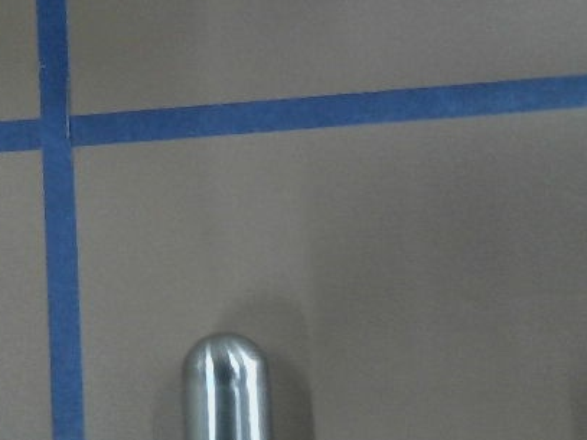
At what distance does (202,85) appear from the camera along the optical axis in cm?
20.5

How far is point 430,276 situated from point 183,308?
7.3cm

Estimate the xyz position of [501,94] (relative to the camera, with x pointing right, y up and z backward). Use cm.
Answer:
(6.1, 3.7, -20.3)

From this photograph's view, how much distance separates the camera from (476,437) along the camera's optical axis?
0.193 m

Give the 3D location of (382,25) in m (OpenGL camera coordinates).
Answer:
(0.027, 0.059, -0.206)

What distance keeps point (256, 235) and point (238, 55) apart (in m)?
0.056

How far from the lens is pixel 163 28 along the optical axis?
0.680 ft

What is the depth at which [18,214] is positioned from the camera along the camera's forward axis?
202mm

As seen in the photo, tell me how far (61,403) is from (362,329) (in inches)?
3.64

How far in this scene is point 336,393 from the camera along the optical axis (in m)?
0.195

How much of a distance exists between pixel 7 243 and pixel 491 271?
145 mm

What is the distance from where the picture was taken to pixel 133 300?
199 mm

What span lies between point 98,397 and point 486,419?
0.370 feet

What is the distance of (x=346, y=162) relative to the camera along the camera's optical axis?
0.662 ft

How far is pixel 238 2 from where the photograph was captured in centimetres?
20.8

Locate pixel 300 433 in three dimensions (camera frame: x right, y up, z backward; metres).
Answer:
(0.002, -0.062, -0.193)

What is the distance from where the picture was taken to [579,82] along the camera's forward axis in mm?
203

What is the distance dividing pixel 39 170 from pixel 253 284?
0.075 m
